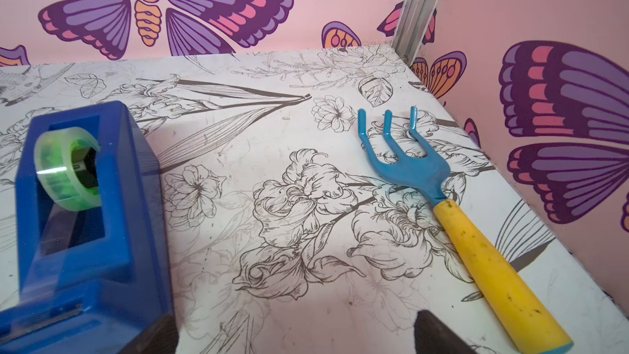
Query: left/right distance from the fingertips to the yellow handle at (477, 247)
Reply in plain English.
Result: The side-to-side move that centers the gripper on the yellow handle at (477, 247) is 5.0 in right.
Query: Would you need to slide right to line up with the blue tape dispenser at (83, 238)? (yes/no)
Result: No.
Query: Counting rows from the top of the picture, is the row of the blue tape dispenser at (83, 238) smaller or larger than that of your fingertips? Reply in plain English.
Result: The row number is smaller for the blue tape dispenser at (83, 238).
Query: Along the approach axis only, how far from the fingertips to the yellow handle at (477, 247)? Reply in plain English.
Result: Looking down the gripper's axis, the fingertips are behind the yellow handle at (477, 247) by 2.9 in.
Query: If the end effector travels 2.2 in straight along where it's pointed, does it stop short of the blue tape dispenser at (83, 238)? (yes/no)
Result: No.
